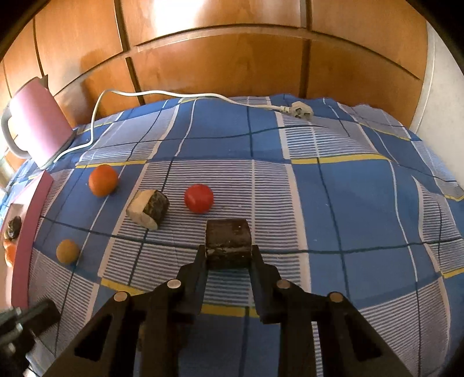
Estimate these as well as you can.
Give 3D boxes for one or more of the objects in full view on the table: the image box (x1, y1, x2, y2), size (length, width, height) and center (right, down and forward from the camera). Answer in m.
red ball: [184, 184, 214, 213], [0.023, 0.020, 0.020], [-0.027, 0.010, 0.149] m

